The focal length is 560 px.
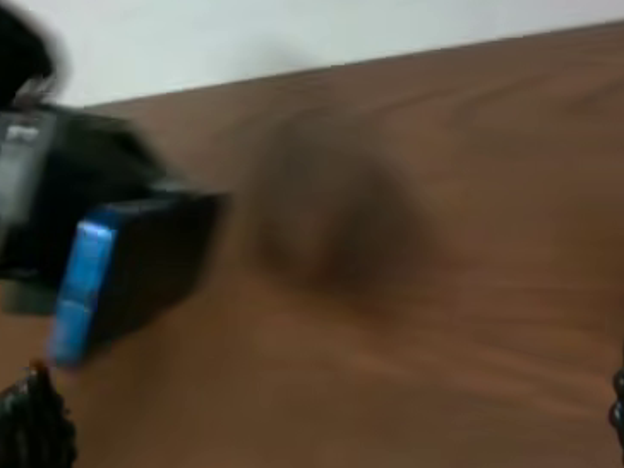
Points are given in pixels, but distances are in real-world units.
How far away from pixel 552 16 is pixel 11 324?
65.3 centimetres

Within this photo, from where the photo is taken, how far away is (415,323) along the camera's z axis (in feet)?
1.293

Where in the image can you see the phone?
[90,287]

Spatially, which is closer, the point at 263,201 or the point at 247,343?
the point at 247,343

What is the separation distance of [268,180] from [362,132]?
0.354ft

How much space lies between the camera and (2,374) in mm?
592

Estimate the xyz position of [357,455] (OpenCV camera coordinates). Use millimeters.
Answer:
(29, 141, 360)

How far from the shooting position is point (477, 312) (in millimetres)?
376

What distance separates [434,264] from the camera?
0.415 metres

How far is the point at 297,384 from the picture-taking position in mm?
413

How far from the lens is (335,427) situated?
37.8cm

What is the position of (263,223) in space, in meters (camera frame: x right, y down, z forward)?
(-0.046, -0.010, 0.537)

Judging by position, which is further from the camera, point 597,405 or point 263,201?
point 263,201

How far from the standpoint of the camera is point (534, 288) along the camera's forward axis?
0.366 m

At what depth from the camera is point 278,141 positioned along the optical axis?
606 millimetres

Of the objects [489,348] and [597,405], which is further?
[489,348]

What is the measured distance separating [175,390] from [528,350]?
0.920 ft

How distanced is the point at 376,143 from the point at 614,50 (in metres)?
0.219
